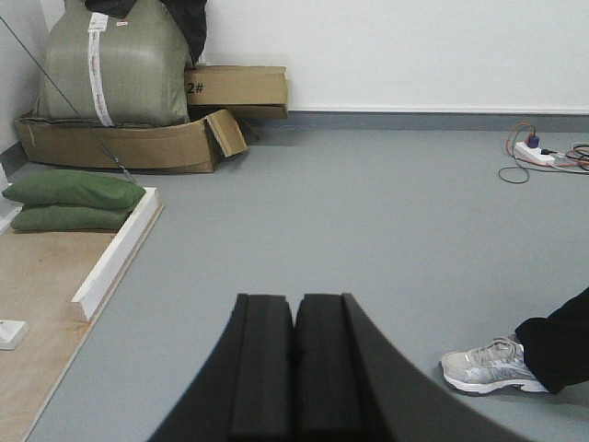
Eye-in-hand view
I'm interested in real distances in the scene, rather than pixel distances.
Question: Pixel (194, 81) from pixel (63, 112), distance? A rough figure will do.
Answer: 0.6 m

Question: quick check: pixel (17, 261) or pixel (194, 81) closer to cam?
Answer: pixel (17, 261)

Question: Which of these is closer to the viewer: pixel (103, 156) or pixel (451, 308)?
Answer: pixel (451, 308)

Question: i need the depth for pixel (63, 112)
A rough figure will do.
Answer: 1.9 m

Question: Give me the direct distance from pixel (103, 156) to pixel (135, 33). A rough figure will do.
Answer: 0.6 m

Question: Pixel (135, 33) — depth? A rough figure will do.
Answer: 1.9 m

